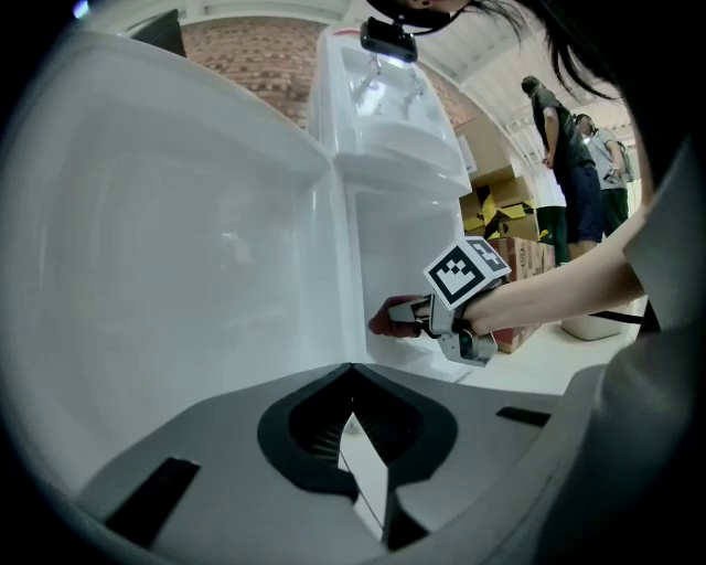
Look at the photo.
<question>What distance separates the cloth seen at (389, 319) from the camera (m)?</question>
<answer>Approximately 0.286m.</answer>
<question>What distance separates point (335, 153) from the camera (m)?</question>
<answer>Approximately 0.173m.</answer>
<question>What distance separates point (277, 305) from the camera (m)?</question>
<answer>Approximately 0.150m.</answer>
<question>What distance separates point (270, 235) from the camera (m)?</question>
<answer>Approximately 0.145m.</answer>
